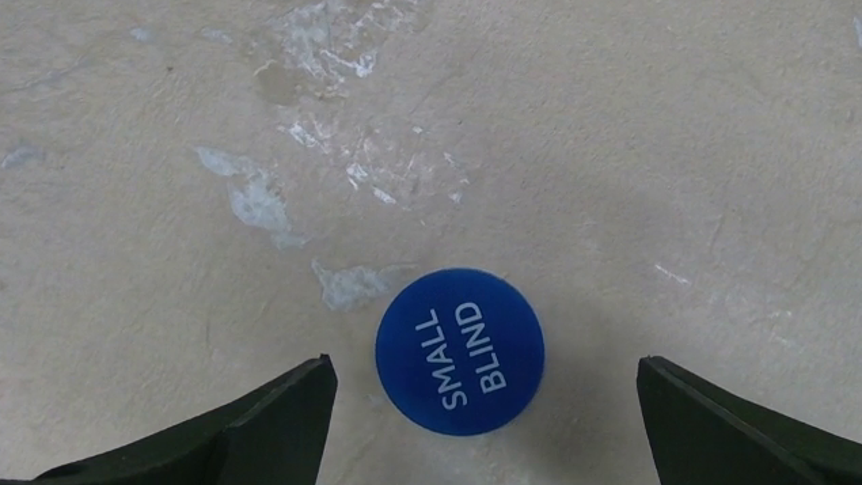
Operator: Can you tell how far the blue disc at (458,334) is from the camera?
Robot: The blue disc at (458,334) has a depth from the camera of 0.169 meters.
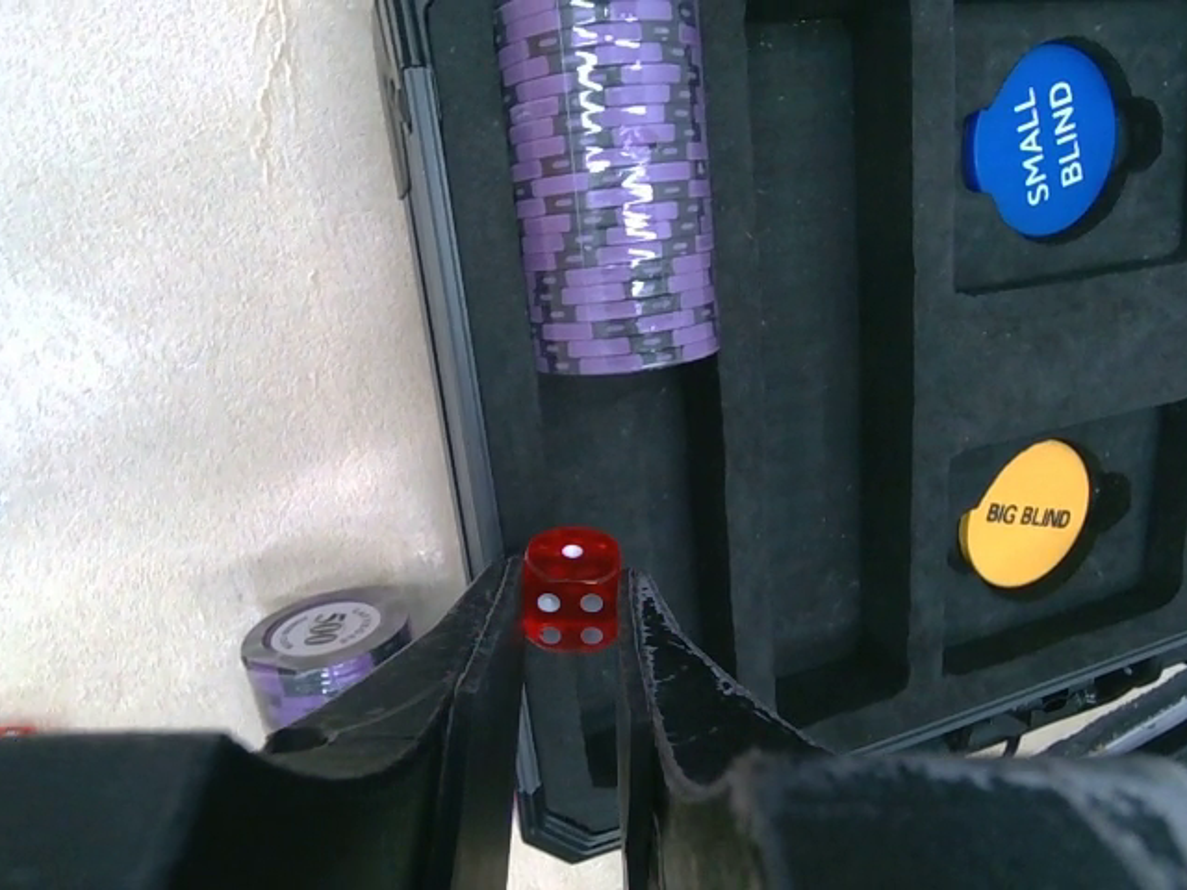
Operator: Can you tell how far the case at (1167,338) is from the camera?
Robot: The case at (1167,338) has a depth from the camera of 0.220 meters.
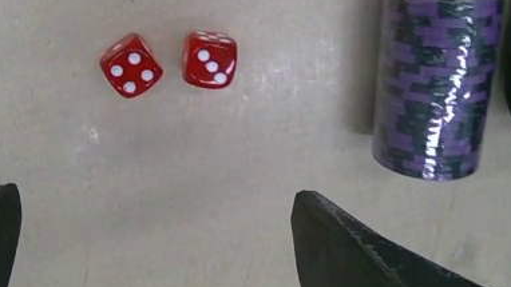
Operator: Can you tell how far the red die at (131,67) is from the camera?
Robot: The red die at (131,67) has a depth from the camera of 0.203 meters.
